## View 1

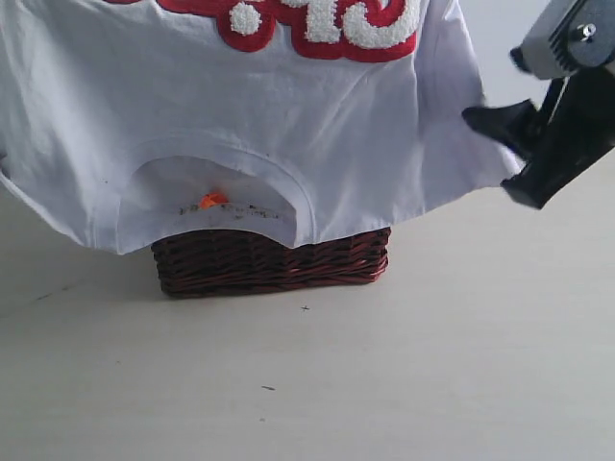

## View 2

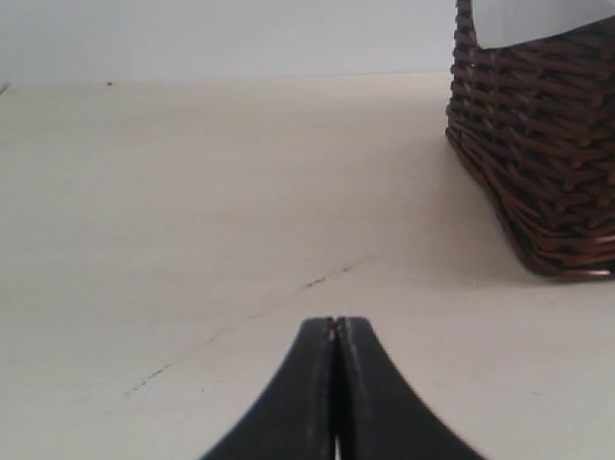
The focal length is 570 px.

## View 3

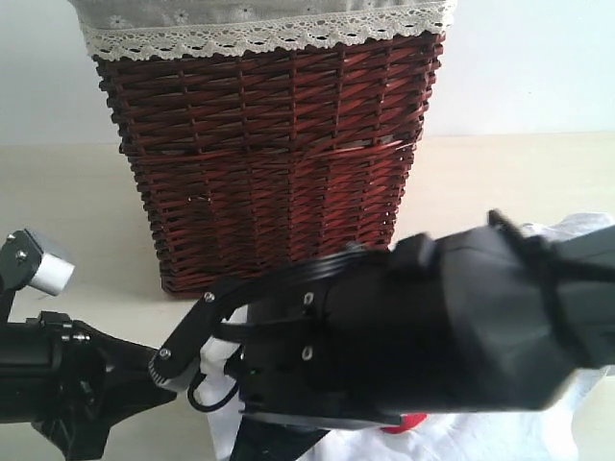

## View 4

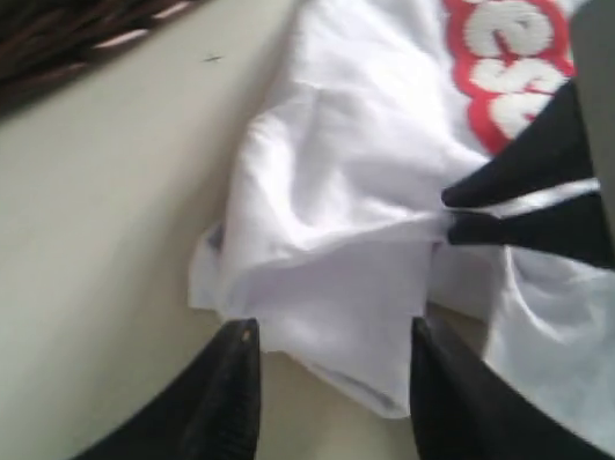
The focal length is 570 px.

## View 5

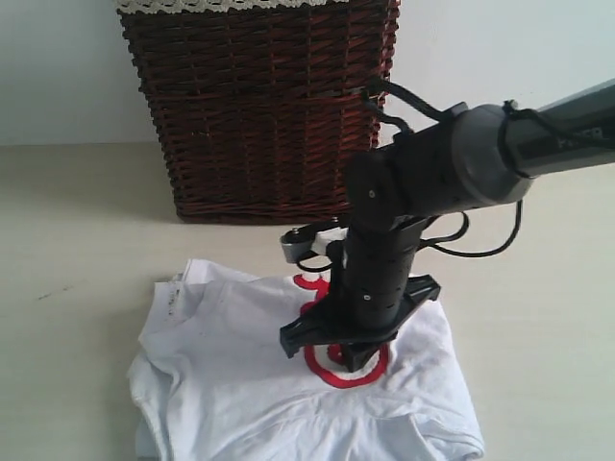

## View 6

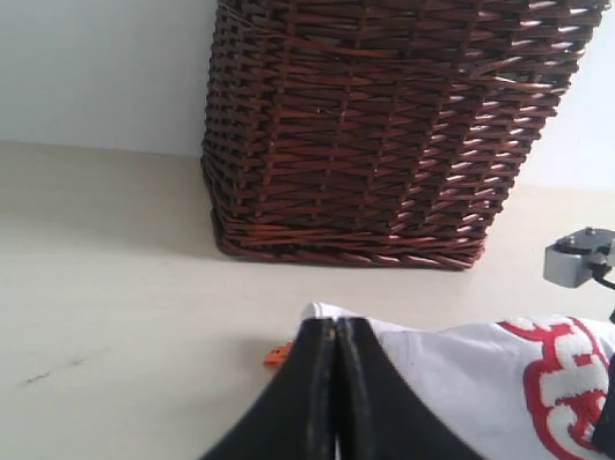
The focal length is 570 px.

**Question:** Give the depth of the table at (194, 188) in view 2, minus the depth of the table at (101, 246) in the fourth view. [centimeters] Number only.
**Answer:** 26.0

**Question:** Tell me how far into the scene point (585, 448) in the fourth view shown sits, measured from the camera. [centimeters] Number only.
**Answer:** 7.1

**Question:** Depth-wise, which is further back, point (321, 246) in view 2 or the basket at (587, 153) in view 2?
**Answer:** point (321, 246) in view 2

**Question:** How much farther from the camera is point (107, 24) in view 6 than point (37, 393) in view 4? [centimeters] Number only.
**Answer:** 38.8

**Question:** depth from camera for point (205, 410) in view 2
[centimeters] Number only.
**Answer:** 31.2

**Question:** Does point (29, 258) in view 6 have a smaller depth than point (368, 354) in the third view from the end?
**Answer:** No.

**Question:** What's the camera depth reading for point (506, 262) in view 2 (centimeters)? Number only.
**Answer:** 39.1

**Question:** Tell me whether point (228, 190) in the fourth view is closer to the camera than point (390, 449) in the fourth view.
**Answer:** No.

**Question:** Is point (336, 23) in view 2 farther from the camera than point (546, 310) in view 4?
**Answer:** Yes.

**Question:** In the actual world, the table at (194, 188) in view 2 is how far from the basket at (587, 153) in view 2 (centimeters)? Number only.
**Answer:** 30.6

